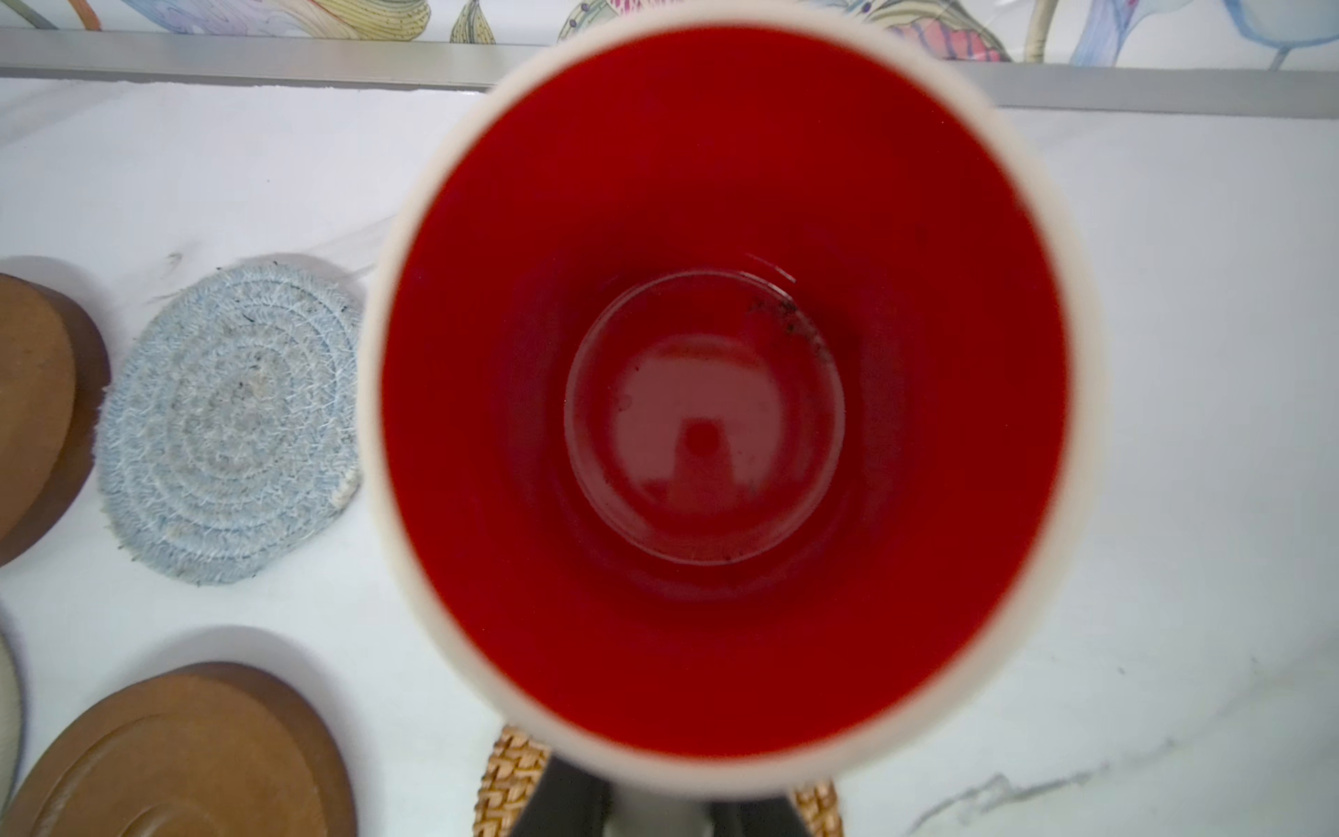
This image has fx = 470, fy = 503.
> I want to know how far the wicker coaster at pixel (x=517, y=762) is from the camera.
14.0 centimetres.
